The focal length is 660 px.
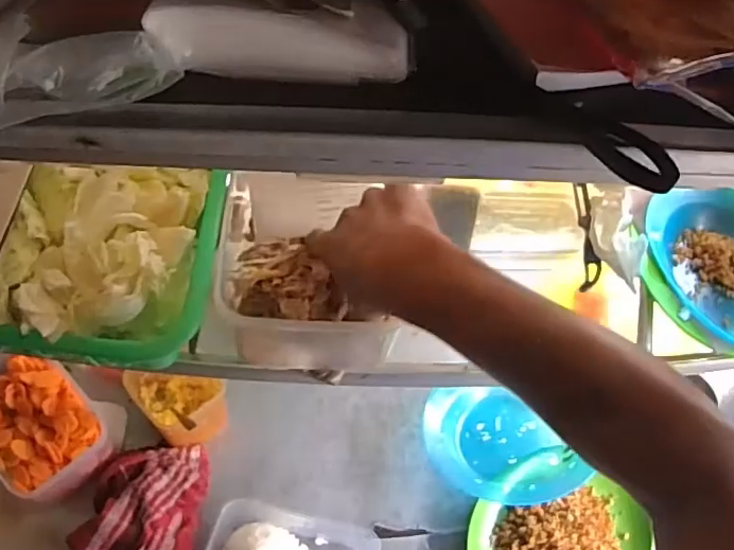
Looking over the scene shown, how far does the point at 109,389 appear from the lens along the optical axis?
0.782m

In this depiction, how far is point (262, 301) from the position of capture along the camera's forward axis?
0.497 metres

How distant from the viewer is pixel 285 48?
258mm

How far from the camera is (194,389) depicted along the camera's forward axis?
2.534 feet

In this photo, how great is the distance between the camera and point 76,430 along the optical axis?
2.217 feet

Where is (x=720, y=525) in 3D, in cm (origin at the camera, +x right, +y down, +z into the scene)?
(18.5, 13.5, 28.5)

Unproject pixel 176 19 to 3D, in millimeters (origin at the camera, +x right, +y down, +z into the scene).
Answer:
(-79, -107, 252)

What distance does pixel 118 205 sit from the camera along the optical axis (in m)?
0.443

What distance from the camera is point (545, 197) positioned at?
2.678 feet

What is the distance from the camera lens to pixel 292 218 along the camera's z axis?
0.527m

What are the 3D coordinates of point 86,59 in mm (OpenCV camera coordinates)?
(-113, -86, 237)

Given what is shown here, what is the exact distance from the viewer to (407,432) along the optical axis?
76.7cm
